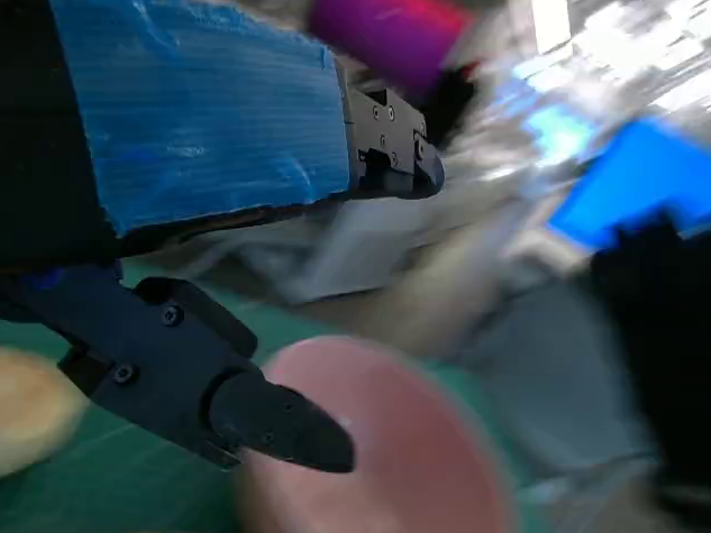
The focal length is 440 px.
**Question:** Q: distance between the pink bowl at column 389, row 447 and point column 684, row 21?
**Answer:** Around 12.2 feet.

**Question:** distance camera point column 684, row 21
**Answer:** Its depth is about 9.5 feet.

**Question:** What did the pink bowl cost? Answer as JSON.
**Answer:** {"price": null, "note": "can't tell from the photo"}

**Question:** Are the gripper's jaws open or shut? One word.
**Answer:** Open

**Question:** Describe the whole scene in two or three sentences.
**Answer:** A dark gripper with a blue-covered panel reaches in from the left, above a pink bowl on a green surface. A round pale tan object is partly visible at the left edge. The background is blurred, with a purple-and-red object at the top and a bright blue shape on the right.

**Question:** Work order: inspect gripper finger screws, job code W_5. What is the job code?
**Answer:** Job code W_5

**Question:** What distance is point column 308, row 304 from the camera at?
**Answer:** Roughly 5.9 feet from the viewpoint.

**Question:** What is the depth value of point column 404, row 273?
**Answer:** Maybe 8.7 feet.

